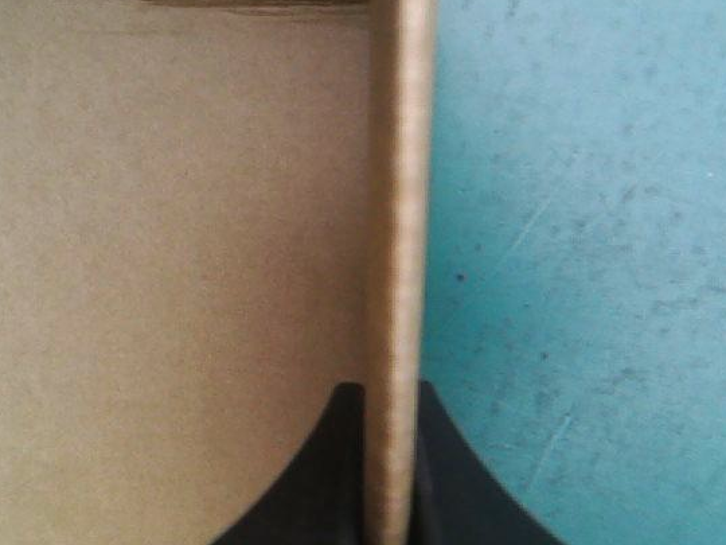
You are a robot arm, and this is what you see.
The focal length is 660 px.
In camera coordinates, the point at (20, 440) has a depth of 187 millimeters.
From the box seen at (148, 234) to the bare teal-green worktop seen at (620, 234) it is 122 millimeters.
Going straight from the point at (205, 7) to the point at (20, 440) covers 126 millimeters.
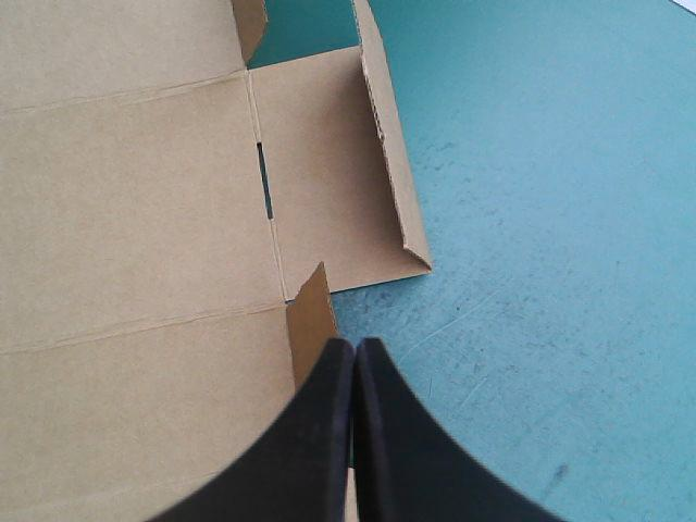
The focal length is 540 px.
In camera coordinates, the box seen at (132, 185) has a depth of 393 millimeters.
From the point at (164, 460) to the box seen at (132, 185) it is 190 millimeters.
Going straight from the point at (313, 28) to the point at (247, 113) covers 90 millimeters.
